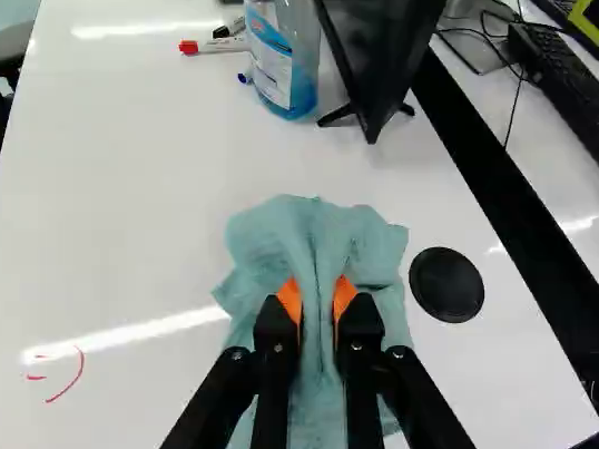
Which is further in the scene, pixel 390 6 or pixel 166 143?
pixel 166 143

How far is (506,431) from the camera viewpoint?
0.23 m

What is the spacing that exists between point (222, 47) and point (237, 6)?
0.13m

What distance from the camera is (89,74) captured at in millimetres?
433

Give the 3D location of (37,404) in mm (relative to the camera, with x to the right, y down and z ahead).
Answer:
(-237, 163, 237)

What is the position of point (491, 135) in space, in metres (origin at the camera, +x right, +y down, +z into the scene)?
(0.298, -0.138, 0.403)

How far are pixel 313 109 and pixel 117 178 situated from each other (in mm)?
284

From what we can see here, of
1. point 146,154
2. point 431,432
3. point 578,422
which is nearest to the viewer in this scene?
point 431,432

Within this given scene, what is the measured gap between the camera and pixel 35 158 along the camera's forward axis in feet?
1.18

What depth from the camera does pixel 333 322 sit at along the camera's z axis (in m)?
0.13

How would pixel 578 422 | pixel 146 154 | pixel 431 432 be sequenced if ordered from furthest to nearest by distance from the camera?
pixel 146 154
pixel 578 422
pixel 431 432

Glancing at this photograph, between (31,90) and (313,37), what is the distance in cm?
42.2

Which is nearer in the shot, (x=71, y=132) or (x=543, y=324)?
(x=543, y=324)

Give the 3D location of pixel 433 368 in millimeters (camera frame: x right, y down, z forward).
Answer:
(138, 148, 257)

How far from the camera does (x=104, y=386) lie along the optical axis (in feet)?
0.80

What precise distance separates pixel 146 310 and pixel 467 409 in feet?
1.10

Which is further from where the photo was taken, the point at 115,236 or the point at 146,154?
the point at 146,154

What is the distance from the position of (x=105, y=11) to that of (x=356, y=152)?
20.34 inches

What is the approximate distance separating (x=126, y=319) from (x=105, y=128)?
10.60 inches

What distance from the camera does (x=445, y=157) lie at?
383 millimetres

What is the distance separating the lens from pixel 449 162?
381mm

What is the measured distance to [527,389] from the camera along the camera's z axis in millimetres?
249

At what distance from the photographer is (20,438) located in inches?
8.81
